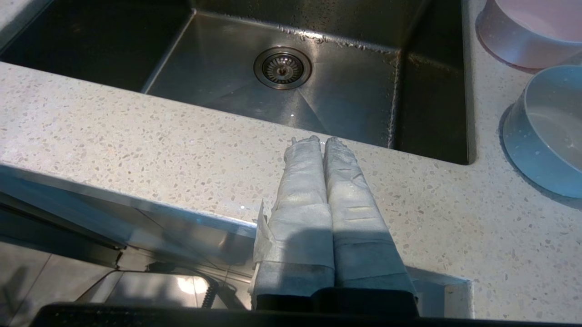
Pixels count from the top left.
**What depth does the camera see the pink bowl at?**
274 millimeters

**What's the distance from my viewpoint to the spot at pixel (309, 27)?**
632 millimeters

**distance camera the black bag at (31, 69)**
This photo doesn't show any black bag.

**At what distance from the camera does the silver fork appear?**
I can't find the silver fork in this picture.

